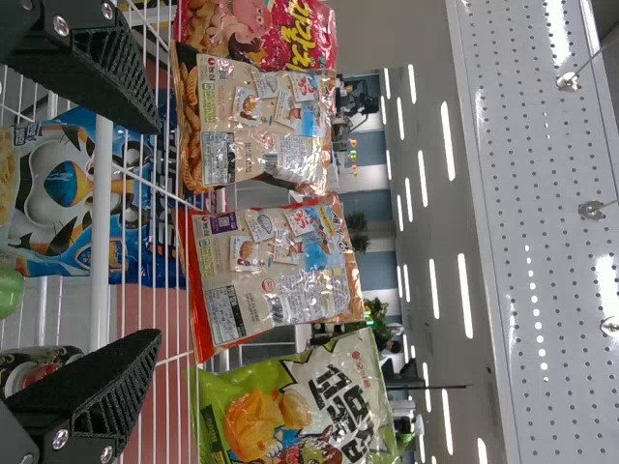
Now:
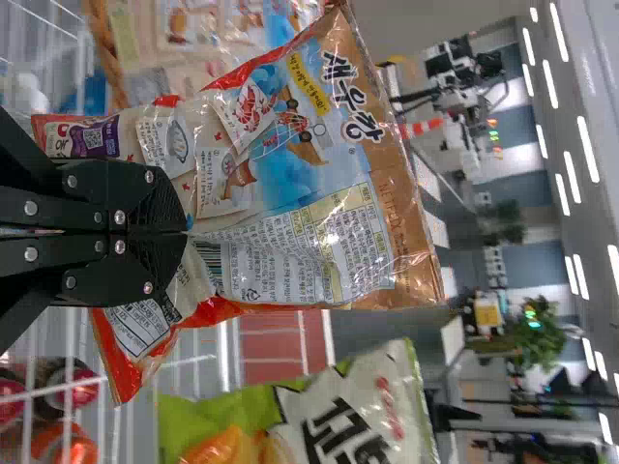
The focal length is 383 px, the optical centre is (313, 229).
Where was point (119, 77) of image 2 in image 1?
[195, 130]
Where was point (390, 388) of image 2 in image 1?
[361, 357]
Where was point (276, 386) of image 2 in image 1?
[282, 360]
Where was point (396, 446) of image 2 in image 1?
[367, 391]
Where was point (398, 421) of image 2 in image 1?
[367, 376]
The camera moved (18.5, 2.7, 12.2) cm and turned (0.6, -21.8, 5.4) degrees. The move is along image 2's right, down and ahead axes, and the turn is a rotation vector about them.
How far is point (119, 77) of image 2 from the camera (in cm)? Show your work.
Match in image 1: (195, 130)
Lens distortion: small
Without the rotation = (195, 130) rotated by (-0.6, 21.8, -5.4) degrees = (336, 143)
Parallax in x = 336 − 119 = 217 px
Pixels from centre = 336 − 313 = 23 px
Depth = (focal length × move right − pixels from centre × move ahead) ÷ parallax = (383 × 18.5 − 23 × 12.2) ÷ 217 = (7085.5 − 280.6) ÷ 217 = 6804.9 ÷ 217 = 31.4 cm
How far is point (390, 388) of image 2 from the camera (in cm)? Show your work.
Match in image 1: (361, 357)
Lens distortion: small
Without the rotation = (361, 357) rotated by (-0.6, 21.8, -5.4) degrees = (540, 367)
Parallax in x = 540 − 390 = 150 px
Pixels from centre = 540 − 313 = 227 px
Depth = (focal length × move right − pixels from centre × move ahead) ÷ parallax = (383 × 18.5 − 227 × 12.2) ÷ 150 = (7085.5 − 2769.4) ÷ 150 = 4316.1 ÷ 150 = 28.8 cm
